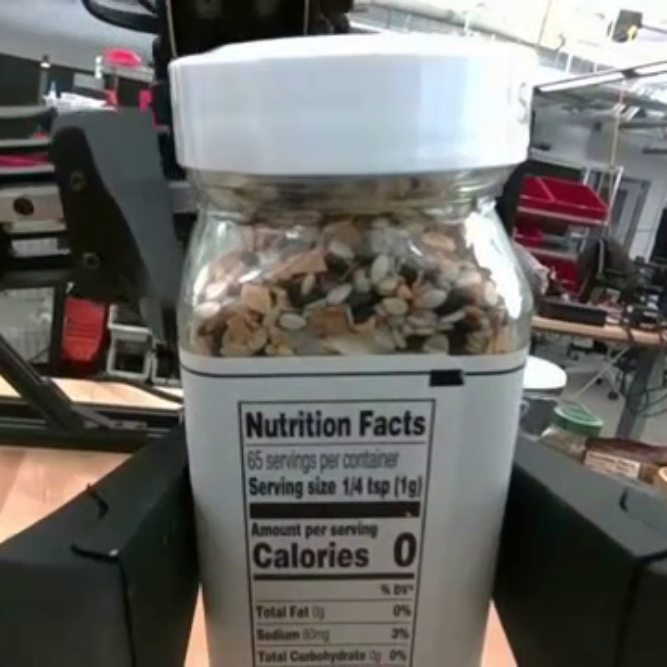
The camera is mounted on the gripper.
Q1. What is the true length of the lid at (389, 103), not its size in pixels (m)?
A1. In the real world, the longest dimension of the lid at (389, 103) is about 0.04 m.

